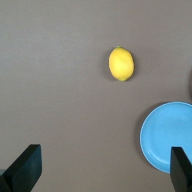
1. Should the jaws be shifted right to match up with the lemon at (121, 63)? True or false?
True
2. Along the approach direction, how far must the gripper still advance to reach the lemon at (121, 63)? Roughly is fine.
40 centimeters
